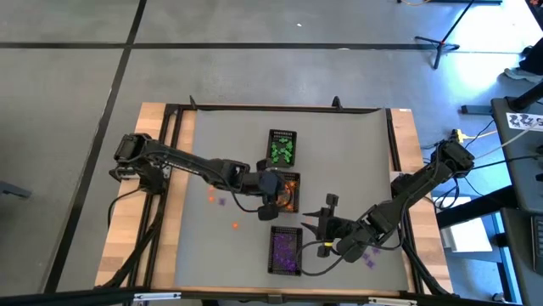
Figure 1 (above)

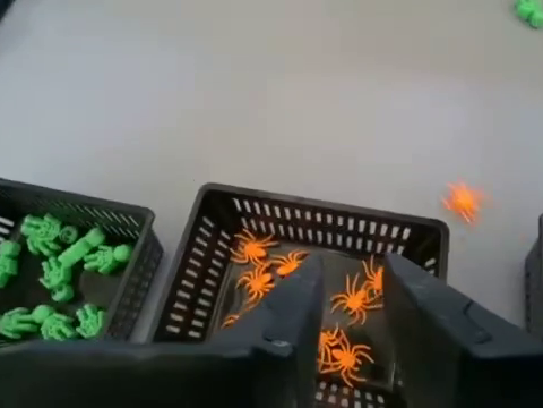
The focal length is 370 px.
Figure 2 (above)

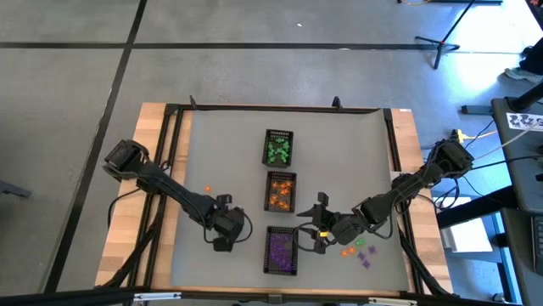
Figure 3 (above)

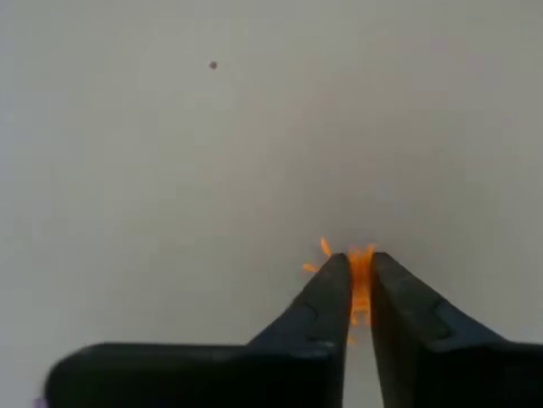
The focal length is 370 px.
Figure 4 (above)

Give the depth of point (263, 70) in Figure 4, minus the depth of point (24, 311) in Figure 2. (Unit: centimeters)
-16.1 cm
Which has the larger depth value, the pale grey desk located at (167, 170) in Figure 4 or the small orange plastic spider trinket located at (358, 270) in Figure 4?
the pale grey desk
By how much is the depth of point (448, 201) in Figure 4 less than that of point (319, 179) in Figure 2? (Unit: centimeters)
18.6 cm
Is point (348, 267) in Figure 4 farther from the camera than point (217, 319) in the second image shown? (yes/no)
no
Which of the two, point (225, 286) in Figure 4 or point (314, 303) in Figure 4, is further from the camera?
point (225, 286) in Figure 4
